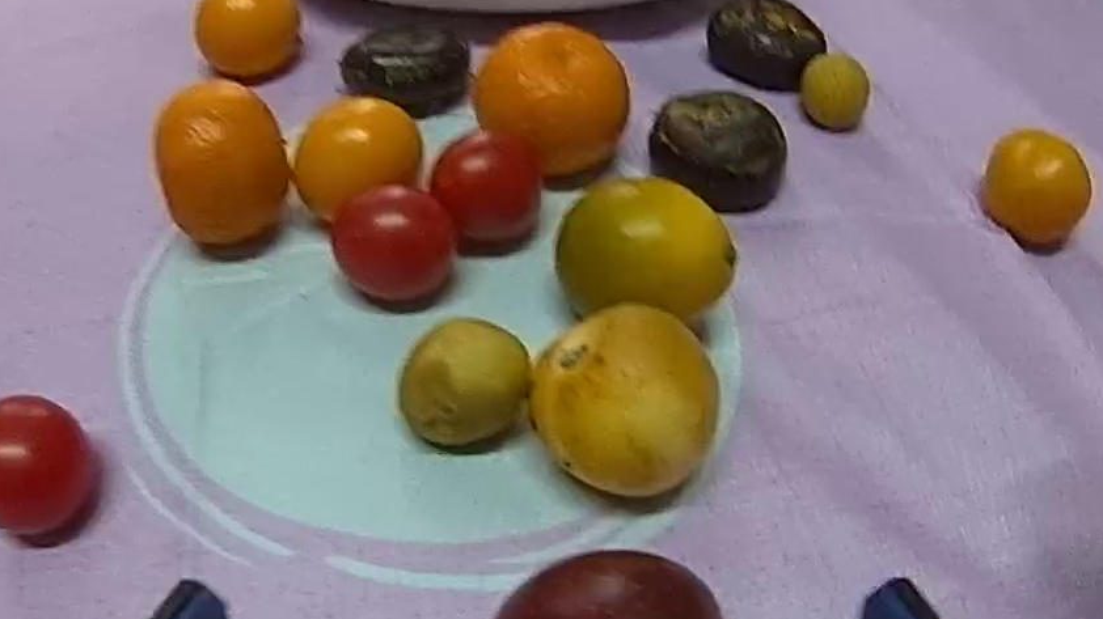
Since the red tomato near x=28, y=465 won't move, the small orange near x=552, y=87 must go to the left in the image to meet it.
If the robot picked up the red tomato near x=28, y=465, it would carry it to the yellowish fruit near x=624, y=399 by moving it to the right in the frame.
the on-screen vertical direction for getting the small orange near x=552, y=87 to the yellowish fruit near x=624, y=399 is down
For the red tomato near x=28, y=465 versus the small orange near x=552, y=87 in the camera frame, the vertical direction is down.
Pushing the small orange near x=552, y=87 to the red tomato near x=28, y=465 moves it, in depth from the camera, closer
